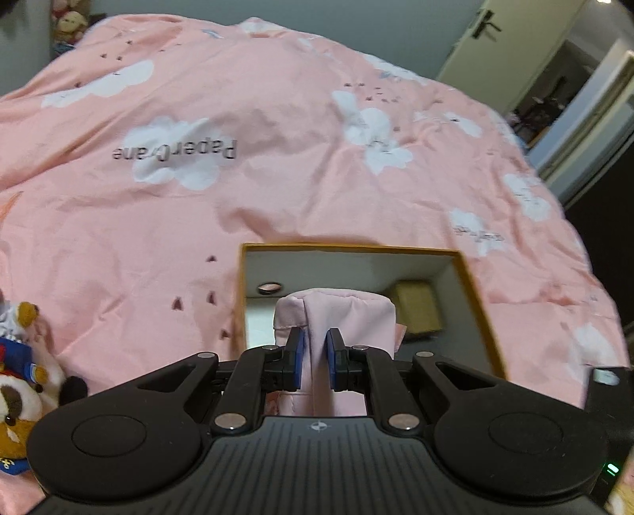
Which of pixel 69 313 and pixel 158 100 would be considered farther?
pixel 158 100

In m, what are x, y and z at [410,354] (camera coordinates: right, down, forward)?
(0.097, 0.094, 0.291)

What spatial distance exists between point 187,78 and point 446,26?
1863 mm

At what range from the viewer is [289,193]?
35.0cm

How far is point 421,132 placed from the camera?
24.29 inches

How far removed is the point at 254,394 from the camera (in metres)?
0.071

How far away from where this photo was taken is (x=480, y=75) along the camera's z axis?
1542 millimetres

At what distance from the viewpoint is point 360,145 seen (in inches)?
17.52

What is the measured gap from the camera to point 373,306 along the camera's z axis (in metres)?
0.166

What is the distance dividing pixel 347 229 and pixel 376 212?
1.93 inches

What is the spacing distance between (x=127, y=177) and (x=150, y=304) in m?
0.178

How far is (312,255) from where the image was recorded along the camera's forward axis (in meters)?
0.233

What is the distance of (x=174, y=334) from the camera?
237 mm

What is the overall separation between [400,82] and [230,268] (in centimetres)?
73.3

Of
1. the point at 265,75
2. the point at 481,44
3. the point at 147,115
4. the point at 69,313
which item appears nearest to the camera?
the point at 69,313

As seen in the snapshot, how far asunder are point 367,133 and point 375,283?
0.322 metres

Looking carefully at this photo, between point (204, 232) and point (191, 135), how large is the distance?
0.135 m

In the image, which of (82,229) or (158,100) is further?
(158,100)

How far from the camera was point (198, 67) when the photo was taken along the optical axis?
1.165ft

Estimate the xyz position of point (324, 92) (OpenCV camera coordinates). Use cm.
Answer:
(1.0, -26.9, 40.9)

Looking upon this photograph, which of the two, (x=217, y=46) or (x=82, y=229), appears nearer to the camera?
(x=82, y=229)

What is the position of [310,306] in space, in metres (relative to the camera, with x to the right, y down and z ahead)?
(-0.004, 0.020, 0.144)

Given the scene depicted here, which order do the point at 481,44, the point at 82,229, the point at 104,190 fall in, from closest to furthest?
1. the point at 82,229
2. the point at 104,190
3. the point at 481,44
